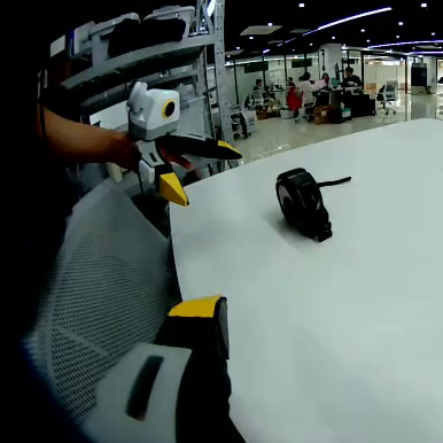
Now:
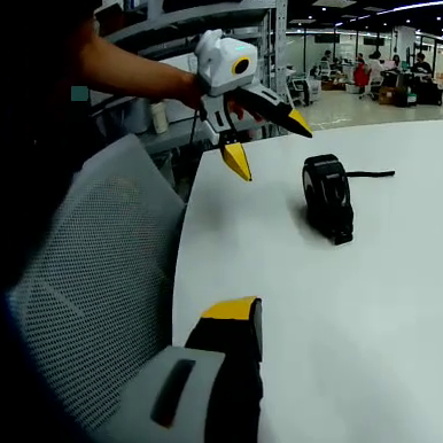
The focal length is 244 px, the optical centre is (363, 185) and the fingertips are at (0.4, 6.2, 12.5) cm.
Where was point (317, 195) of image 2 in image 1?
[295, 203]
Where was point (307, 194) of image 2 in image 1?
[283, 206]
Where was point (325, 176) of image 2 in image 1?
[300, 185]
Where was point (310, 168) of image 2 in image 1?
[284, 181]
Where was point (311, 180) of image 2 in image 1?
[288, 192]
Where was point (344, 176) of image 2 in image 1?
[315, 183]
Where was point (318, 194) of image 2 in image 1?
[296, 202]
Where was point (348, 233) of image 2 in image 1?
[328, 230]
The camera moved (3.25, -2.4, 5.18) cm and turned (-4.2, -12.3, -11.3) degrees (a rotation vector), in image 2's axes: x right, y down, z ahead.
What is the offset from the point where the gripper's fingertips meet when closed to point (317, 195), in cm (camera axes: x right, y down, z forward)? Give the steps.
Match in image 1: (295, 203)
Lens distortion: small
With the camera's turn undone = (295, 203) rotated by (4.2, 12.3, 11.3) degrees = (348, 177)
Parallax in x = 348 - 317 = 31 px
Pixels from centre = 348 - 363 = -15 px
Depth = (focal length * move right - pixels from centre * move ahead) / parallax = (244 * 3.25 - (-15) * 5.18) / 31 = (793 - (-77.7)) / 31 = 870.7 / 31 = 28.1 cm
Right of the camera = (x - centre x) * depth / focal length = (317 - 363) * 28.1 / 244 = -5.3 cm
Down from the camera = (y - centre y) * depth / focal length = (195 - 185) * 28.1 / 244 = 1.2 cm
From the fingertips = (right, down, depth) - fingertips = (-5.3, 1.2, 28.1) - (0.4, 6.2, 12.5) = (-5.7, -5.0, 15.6) cm
Is that point where the fingertips would close? no
